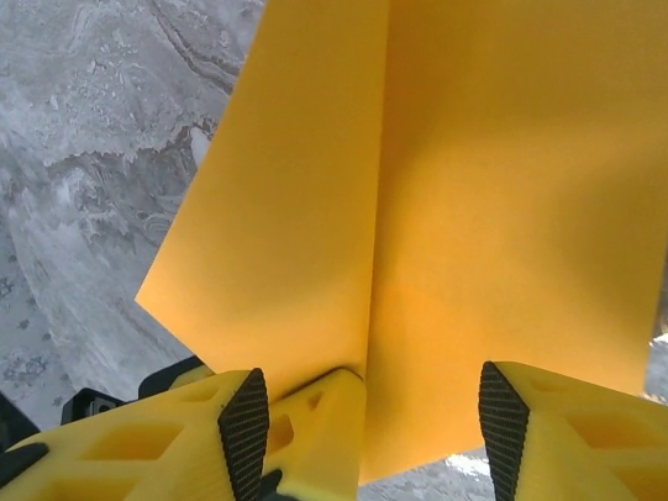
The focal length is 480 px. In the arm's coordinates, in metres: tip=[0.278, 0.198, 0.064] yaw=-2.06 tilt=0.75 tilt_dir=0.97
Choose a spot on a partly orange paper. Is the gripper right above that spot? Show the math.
Partly orange paper: pixel (540, 41)
Where the gripper would land: (502, 286)
Error right in the picture ≈ 0.005 m
Error up in the picture ≈ 0.063 m
Picture right, in the arm's axes = (cos(yaw), sin(yaw)) = (cos(-2.06), sin(-2.06)) = (-0.470, -0.883)
Picture up, in the arm's axes = (-sin(yaw), cos(yaw)) = (0.883, -0.470)
Move = error right · picture right + error up · picture up = 0.005 · (-0.470, -0.883) + 0.063 · (0.883, -0.470) = (0.053, -0.034) m
New position = tip + move = (0.278, 0.198) + (0.053, -0.034) = (0.331, 0.164) m
Distance to move = √(0.053² + (-0.034)²) = 0.063 m
Lined up (within 0.02 m)? 0.063 ≥ 0.02, so no
